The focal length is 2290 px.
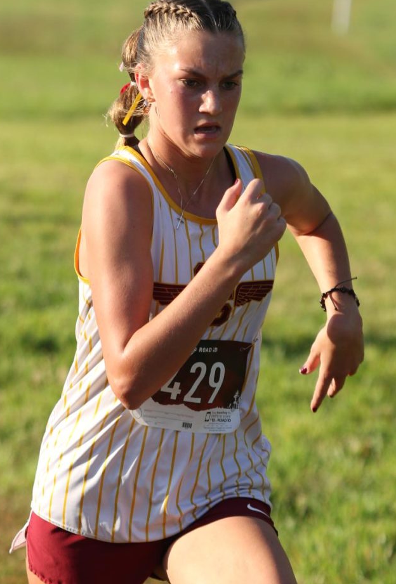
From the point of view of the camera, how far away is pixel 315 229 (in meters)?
6.51

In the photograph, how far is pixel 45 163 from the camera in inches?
1116

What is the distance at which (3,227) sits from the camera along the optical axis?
65.9 ft

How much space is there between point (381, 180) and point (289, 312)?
11.6 m

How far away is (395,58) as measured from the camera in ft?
199

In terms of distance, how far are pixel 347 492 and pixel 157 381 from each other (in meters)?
5.56

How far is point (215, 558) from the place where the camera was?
17.2 ft

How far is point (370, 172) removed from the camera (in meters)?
28.4

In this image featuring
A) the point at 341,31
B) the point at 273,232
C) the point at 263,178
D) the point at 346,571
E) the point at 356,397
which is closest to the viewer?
the point at 273,232

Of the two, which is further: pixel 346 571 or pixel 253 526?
pixel 346 571

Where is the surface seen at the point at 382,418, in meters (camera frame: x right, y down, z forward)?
(0.97, 0.66, 12.04)

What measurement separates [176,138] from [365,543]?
4.39 m

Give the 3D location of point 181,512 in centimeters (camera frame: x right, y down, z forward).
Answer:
(-4, 53, 552)

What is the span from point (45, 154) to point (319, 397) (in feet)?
78.3

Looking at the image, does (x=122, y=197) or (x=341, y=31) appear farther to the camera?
(x=341, y=31)

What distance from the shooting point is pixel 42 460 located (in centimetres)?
588

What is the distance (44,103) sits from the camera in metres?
42.5

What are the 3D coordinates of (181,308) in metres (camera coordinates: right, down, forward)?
(-0.03, 0.03, 4.71)

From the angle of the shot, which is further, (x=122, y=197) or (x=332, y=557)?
(x=332, y=557)

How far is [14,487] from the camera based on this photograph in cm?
1073

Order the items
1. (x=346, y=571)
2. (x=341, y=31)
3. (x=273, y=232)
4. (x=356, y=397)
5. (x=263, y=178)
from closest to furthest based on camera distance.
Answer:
1. (x=273, y=232)
2. (x=263, y=178)
3. (x=346, y=571)
4. (x=356, y=397)
5. (x=341, y=31)

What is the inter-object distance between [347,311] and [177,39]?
131 centimetres

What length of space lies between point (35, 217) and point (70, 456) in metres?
15.8
